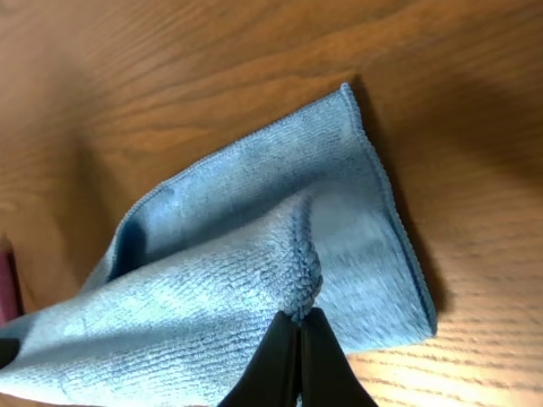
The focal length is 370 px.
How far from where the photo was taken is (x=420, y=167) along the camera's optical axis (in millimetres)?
158

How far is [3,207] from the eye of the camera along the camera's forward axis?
18.93 inches

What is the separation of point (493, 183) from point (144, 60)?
0.25m

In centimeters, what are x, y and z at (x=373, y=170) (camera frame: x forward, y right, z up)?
(16.9, 4.8, 1.6)

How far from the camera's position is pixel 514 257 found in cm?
13.6

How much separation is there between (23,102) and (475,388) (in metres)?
0.50

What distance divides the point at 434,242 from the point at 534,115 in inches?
2.45

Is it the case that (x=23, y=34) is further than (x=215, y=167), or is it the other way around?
(x=23, y=34)

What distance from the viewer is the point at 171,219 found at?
10.17 inches

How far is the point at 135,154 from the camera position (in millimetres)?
294

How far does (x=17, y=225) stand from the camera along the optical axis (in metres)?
0.45

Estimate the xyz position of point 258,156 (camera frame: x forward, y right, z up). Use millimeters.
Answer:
(210, -7, 27)

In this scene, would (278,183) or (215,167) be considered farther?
(215,167)

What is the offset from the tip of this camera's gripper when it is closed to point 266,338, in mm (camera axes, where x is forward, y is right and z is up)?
(-16, -7, 6)

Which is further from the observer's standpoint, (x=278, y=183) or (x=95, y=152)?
(x=95, y=152)

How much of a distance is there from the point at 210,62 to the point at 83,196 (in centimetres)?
19.4

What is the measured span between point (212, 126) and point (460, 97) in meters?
0.15

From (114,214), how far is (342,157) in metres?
0.22

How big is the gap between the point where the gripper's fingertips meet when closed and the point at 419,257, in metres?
0.09

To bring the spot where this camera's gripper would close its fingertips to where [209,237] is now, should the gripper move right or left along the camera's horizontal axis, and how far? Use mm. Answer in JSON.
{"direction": "left", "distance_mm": 45}

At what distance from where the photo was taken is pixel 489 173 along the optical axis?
141mm

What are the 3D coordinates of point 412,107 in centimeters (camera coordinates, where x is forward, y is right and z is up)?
(15.9, 6.3, 4.2)

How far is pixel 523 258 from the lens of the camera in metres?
0.13

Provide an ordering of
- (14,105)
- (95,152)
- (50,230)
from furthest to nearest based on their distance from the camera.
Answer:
(14,105) > (50,230) > (95,152)

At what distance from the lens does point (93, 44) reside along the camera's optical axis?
1.074 ft

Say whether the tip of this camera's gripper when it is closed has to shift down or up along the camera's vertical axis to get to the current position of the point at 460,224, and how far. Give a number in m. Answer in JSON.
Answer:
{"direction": "up", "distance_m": 0.026}

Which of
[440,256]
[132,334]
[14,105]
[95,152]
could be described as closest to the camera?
[440,256]
